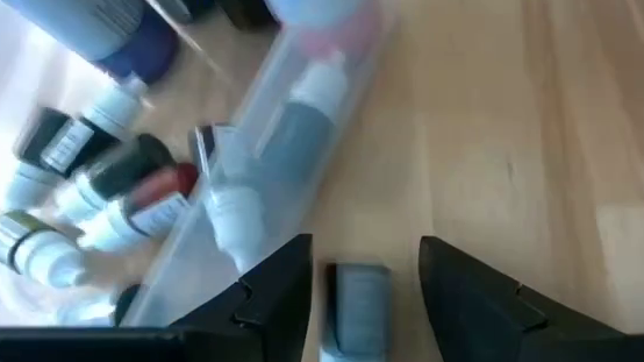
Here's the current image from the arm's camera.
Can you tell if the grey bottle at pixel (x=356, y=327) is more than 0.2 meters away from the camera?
No
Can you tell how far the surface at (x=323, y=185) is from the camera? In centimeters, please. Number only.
14
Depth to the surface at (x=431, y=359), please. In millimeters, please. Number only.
104
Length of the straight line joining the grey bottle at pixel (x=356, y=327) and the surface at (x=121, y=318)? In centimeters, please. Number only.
8
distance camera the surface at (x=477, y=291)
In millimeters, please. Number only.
72
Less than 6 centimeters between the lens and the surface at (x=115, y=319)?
No
